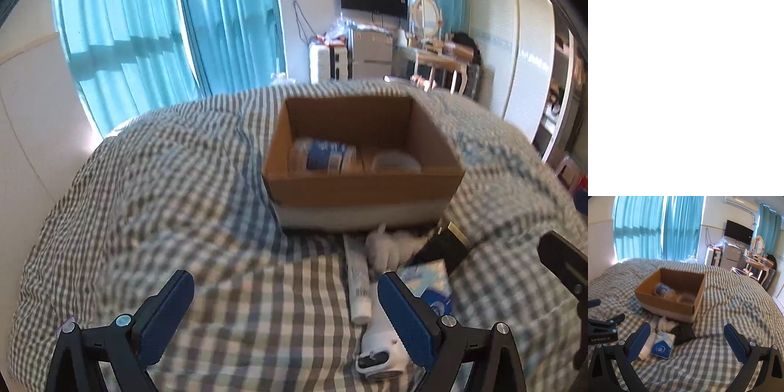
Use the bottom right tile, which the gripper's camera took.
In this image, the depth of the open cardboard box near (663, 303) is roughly 0.270 metres.
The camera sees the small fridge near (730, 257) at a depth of 1.758 metres.
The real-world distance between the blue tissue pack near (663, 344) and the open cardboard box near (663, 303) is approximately 0.120 metres.
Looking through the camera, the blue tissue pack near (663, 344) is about 0.219 metres away.
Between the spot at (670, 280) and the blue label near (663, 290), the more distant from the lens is the spot at (670, 280).
